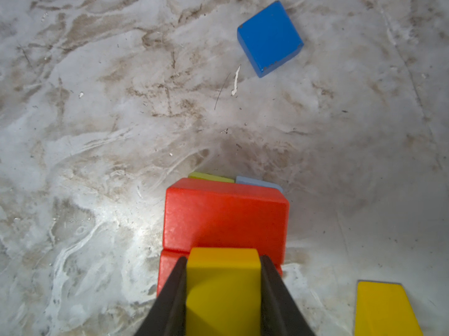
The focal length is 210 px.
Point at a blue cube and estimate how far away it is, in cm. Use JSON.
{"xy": [269, 38], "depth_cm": 12.6}
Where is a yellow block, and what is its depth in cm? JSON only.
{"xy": [382, 308], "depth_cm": 13.0}
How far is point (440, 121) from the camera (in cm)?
13.4
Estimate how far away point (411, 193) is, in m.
0.136
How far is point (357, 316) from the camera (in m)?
0.139
